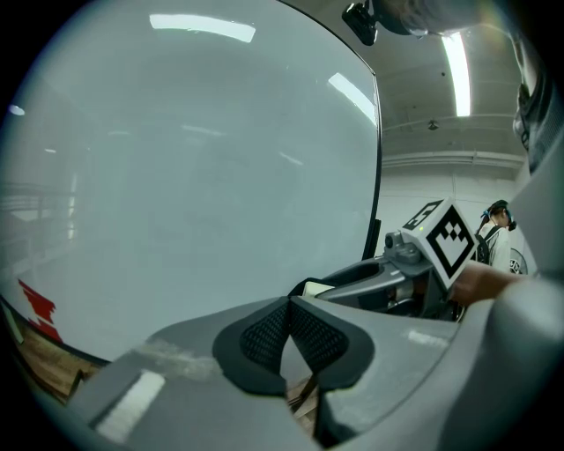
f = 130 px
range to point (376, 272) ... 14.9 centimeters
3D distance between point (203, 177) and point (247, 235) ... 7.8 centimeters
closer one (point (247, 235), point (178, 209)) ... Point (178, 209)
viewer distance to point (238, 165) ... 13.0 centimeters
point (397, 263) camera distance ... 11.8 centimeters
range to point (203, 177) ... 11.5 centimeters
